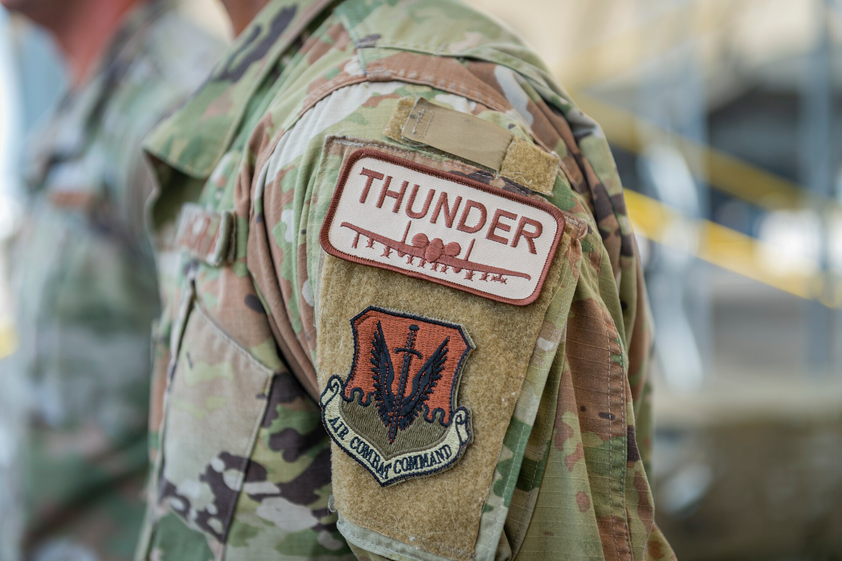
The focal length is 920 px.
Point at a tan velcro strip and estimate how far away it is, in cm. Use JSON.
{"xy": [473, 142], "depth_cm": 41.7}
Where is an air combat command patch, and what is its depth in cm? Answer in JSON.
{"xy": [400, 395], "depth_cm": 41.0}
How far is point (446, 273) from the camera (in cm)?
40.1
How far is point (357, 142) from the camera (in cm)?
42.4
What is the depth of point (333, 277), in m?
0.416
